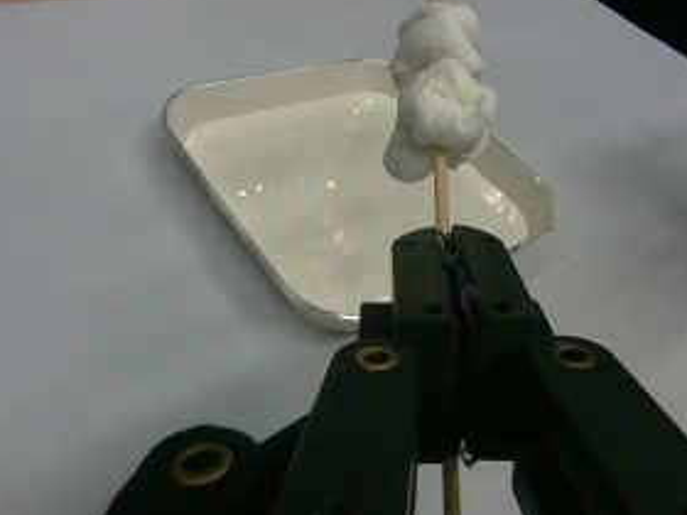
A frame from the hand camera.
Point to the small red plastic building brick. This photo doesn't show any small red plastic building brick.
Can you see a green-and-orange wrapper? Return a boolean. false
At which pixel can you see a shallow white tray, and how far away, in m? (241, 96), 0.274 m
